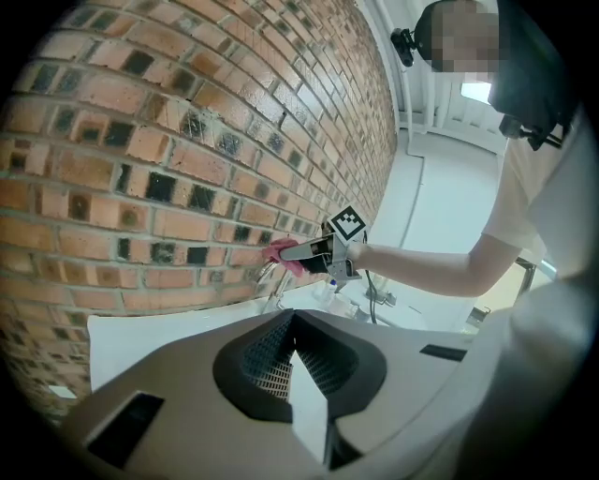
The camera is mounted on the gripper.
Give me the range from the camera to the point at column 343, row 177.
Approximately 24.3 inches.
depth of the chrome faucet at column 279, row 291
I'd estimate 17.5 inches.
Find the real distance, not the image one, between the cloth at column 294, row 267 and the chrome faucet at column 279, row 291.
Approximately 6.8 inches.
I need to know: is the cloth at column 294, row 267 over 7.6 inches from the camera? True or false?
true
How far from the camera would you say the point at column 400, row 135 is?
Its depth is about 53.3 inches.
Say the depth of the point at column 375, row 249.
11.3 inches from the camera.
